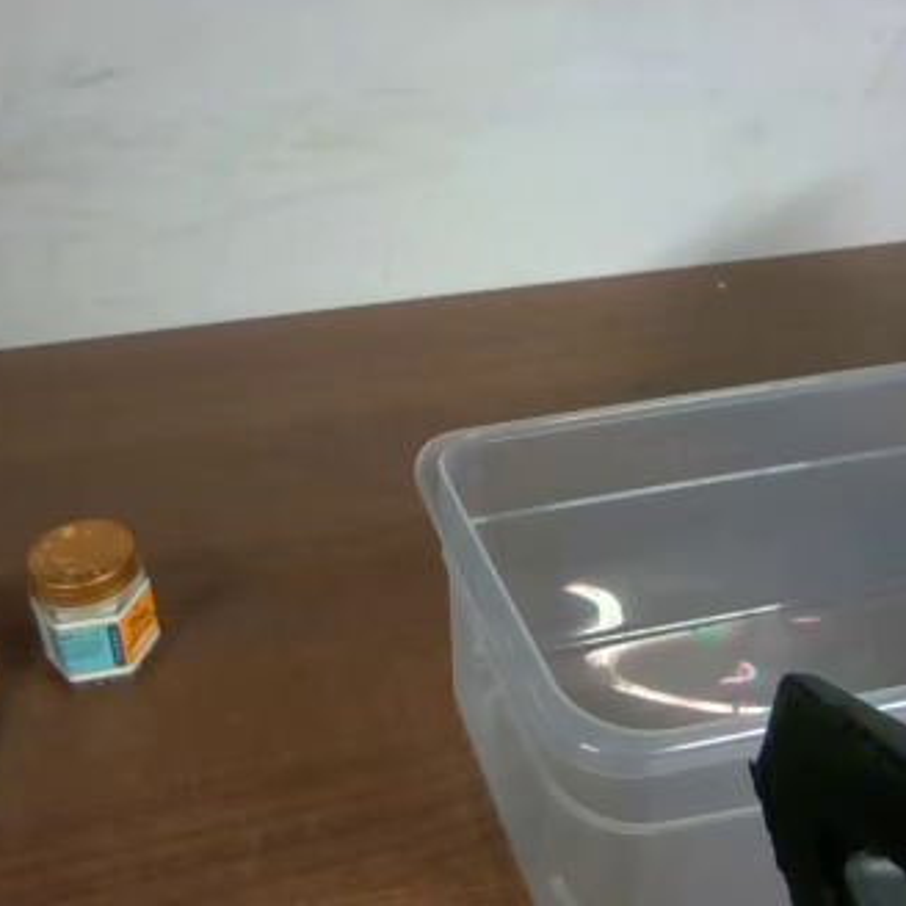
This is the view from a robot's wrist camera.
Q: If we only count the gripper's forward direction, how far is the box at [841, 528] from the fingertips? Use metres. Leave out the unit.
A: 0.206
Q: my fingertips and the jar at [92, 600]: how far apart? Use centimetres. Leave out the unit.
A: 24.1
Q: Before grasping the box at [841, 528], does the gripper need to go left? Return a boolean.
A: False
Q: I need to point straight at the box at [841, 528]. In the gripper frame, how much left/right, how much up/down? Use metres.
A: right: 0.186, down: 0.112
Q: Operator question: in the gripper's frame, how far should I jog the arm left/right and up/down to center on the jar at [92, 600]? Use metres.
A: left: 0.087, down: 0.128
